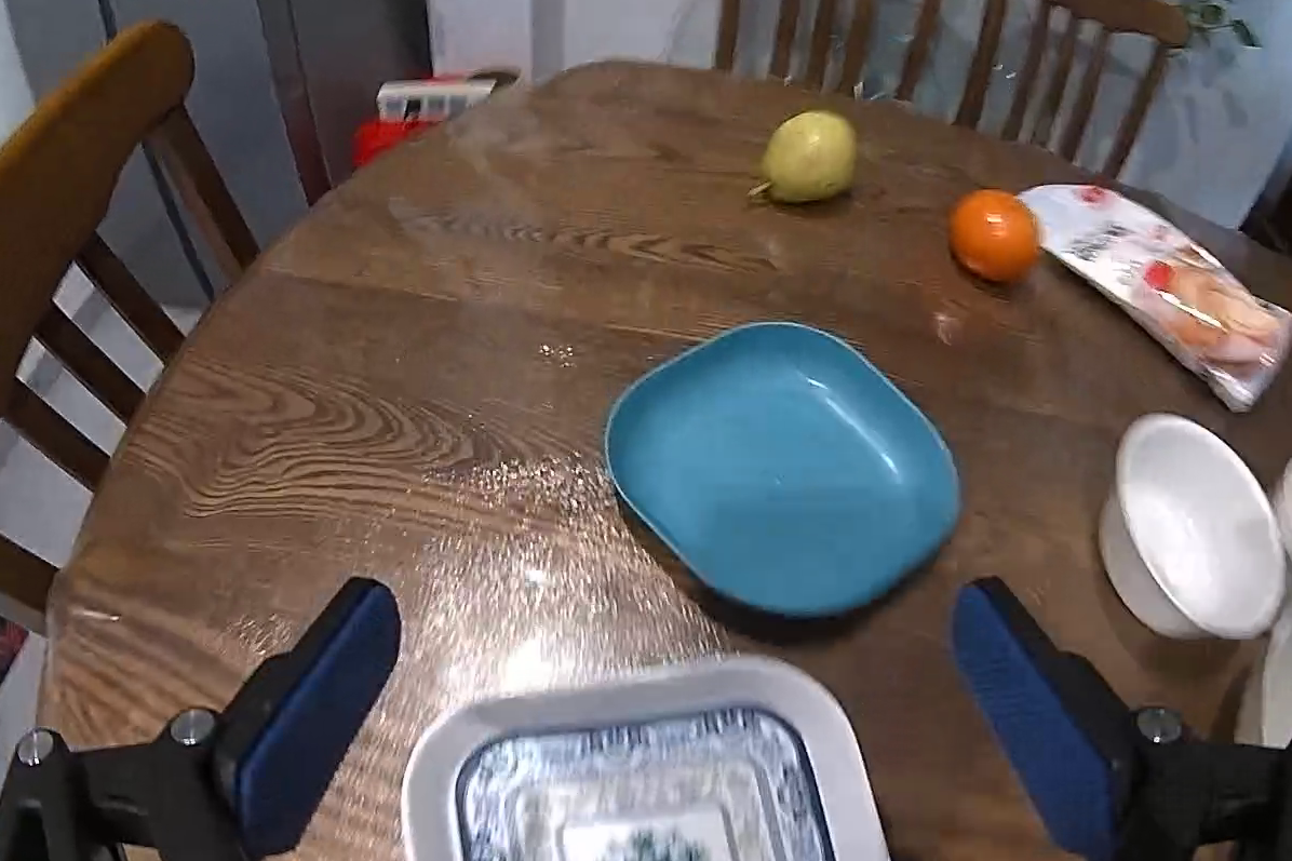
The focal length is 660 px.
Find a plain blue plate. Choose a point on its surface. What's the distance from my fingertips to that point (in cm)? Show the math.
Where the fingertips would meet: pixel (682, 568), depth ≈ 13.1 cm
Plain blue plate: pixel (779, 468), depth ≈ 28.5 cm
Forward = object depth − fingertip depth = 28.5 − 13.1 = 15.4 cm
Right of the fingertips ≈ 4.2 cm
Down from the fingertips ≈ -0.3 cm
Total distance = √(forward² + right² + down²) = √(15.4² + 4.2² + (-0.3)²) = 16.0 cm
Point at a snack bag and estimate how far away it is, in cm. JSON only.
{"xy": [1168, 290], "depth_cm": 36.2}
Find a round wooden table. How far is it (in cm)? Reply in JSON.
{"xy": [422, 381], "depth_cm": 29.9}
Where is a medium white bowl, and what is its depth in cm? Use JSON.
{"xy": [1195, 527], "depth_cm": 27.6}
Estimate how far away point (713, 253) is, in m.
0.375
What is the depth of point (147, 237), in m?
1.062
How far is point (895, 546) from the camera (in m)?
0.260
